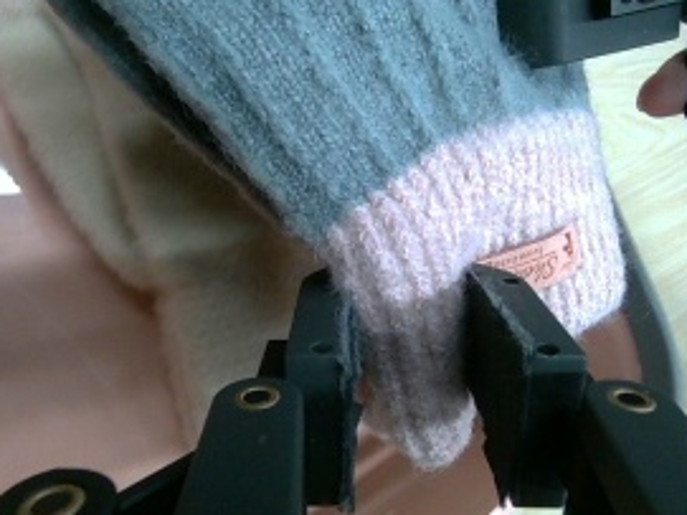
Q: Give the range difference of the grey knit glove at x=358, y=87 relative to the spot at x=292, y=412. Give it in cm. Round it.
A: 2 cm.
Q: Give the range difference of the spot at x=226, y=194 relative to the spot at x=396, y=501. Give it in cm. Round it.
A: -5 cm.
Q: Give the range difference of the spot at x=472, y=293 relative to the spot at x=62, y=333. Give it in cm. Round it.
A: -7 cm.
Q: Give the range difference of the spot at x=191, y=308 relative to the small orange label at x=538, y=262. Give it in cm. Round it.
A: 4 cm.
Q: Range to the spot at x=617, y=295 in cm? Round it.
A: 13 cm.
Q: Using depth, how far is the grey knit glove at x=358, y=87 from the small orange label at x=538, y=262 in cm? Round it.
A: 5 cm.
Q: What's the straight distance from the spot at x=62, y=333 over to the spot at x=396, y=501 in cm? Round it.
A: 13 cm.
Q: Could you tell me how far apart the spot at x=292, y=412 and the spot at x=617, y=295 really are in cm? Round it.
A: 10 cm.
